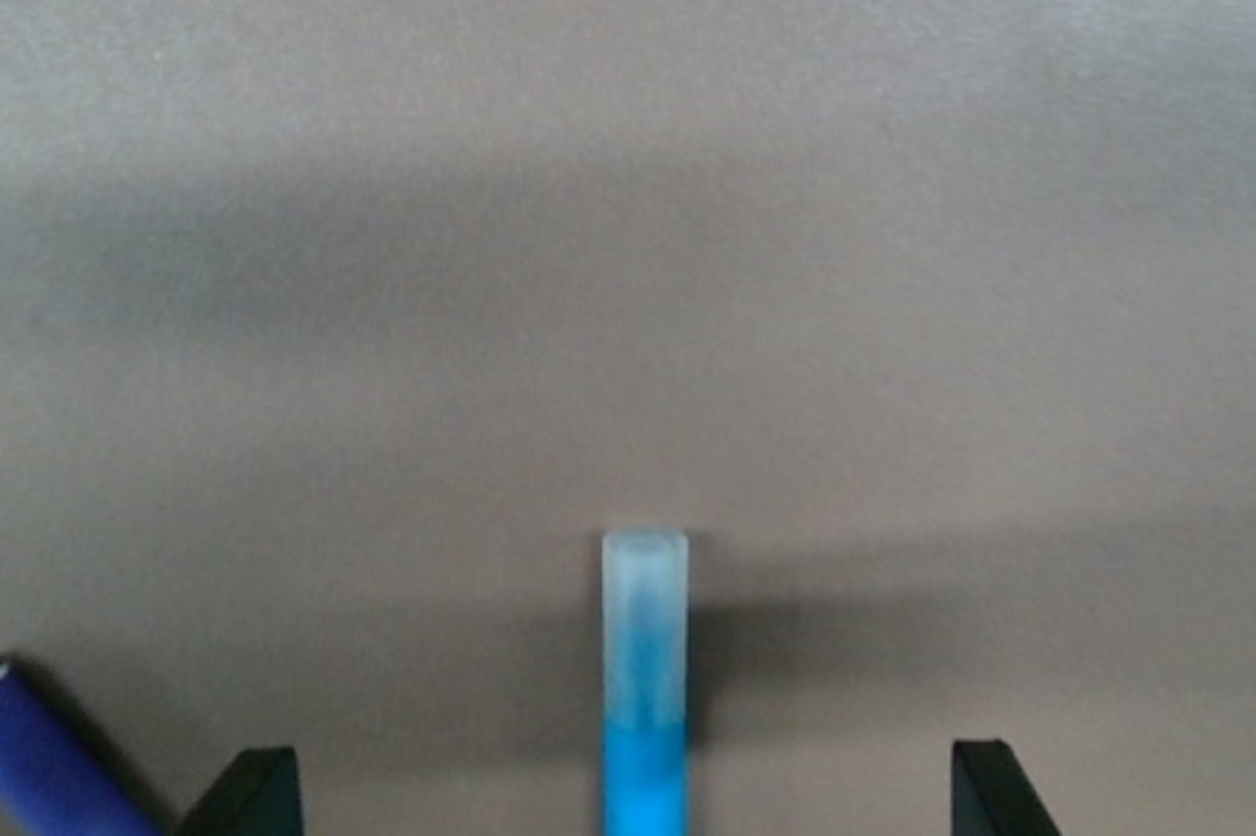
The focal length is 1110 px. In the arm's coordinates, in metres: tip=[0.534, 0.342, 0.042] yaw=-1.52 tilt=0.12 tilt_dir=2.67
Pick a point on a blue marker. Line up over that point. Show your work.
Blue marker: at (646, 563)
Going straight down, the gripper lands at: (647, 665)
Gap right in the picture ≈ 0.000 m
Gap up in the picture ≈ 0.018 m
Picture right, in the arm's axes = (cos(yaw), sin(yaw)) = (cos(-1.52), sin(-1.52)) = (0.051, -0.999)
Picture up, in the arm's axes = (-sin(yaw), cos(yaw)) = (0.999, 0.051)
Move = gap right · picture right + gap up · picture up = 0.000 · (0.051, -0.999) + 0.018 · (0.999, 0.051) = (0.018, 0.001) m
Goal = tip + move = (0.534, 0.342) + (0.018, 0.001) = (0.552, 0.343) m
Length of the move = √(0.018² + 0.001²) = 0.018 m
Lined up already (within 0.02 m)? 0.018 < 0.02, so yes
